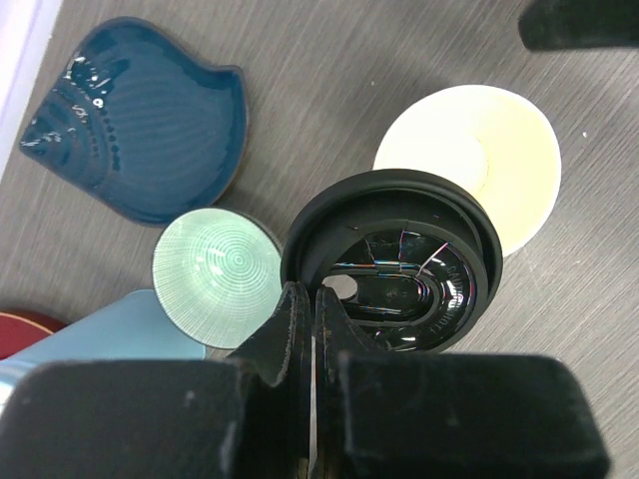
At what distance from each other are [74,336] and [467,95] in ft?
1.005

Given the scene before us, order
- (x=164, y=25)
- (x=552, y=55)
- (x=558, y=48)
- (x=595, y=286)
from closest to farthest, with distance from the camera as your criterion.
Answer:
1. (x=558, y=48)
2. (x=552, y=55)
3. (x=595, y=286)
4. (x=164, y=25)

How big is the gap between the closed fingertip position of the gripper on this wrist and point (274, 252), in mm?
155

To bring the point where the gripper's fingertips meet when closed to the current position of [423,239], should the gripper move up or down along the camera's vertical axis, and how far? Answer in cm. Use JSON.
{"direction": "up", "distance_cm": 1.9}

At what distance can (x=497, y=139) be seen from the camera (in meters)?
0.194

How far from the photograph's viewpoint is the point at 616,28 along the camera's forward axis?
103 mm

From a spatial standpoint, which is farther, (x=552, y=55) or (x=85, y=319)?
(x=85, y=319)

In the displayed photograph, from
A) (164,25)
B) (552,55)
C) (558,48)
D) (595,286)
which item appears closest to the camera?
(558,48)

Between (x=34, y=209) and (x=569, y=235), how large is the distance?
1.589 ft

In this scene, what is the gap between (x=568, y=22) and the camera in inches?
4.28

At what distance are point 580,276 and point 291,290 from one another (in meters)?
0.260

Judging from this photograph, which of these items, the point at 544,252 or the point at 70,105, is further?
the point at 70,105

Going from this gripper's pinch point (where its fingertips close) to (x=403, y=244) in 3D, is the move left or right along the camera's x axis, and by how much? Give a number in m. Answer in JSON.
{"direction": "right", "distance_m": 0.032}

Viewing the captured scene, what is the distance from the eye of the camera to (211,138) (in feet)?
1.049

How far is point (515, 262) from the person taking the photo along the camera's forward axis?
11.80 inches

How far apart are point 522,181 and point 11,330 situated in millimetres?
517

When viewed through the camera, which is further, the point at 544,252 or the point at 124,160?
the point at 124,160

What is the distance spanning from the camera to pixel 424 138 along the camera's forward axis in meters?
0.198

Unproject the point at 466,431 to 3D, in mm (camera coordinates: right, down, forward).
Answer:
(12, 15, 31)

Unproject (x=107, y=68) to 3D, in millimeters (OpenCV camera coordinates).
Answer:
(-172, -140, 313)

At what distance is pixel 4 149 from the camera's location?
39.0 centimetres

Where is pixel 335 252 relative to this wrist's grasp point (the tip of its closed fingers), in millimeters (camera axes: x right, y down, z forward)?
(9, -14, -14)

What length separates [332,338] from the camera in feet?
0.298

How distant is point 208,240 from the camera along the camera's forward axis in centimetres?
32.3

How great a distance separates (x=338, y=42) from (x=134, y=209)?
217mm

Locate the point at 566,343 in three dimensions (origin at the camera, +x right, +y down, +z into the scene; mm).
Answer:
(193, 80, 304)

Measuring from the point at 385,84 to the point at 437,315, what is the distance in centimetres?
20.2
